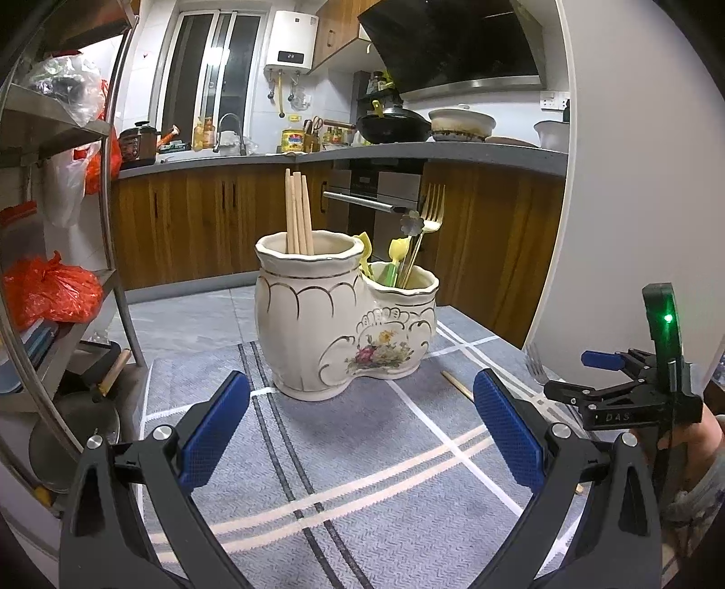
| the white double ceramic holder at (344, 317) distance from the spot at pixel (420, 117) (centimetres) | 116.4 |
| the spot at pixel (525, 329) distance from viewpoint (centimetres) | 48.4 |
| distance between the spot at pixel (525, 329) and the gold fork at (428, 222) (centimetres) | 34.7 |
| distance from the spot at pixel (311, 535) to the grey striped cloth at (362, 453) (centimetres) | 7.8 |
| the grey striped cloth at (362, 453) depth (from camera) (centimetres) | 18.9 |
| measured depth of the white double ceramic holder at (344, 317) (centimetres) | 20.2 |
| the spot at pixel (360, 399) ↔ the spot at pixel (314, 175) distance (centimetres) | 129.4 |
